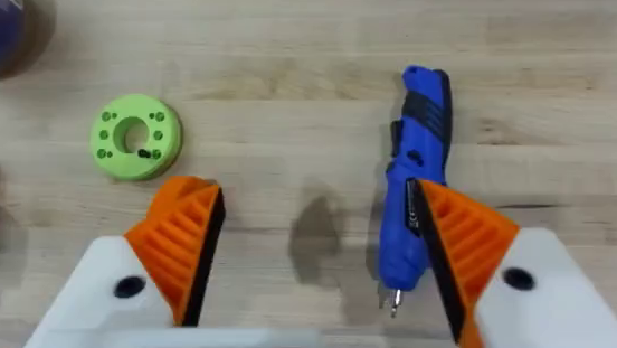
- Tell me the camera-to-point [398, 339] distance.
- About 37.8 cm from the camera.
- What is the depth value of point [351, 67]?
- Approximately 41.7 cm.
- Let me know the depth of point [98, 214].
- I'd estimate 42.3 cm.
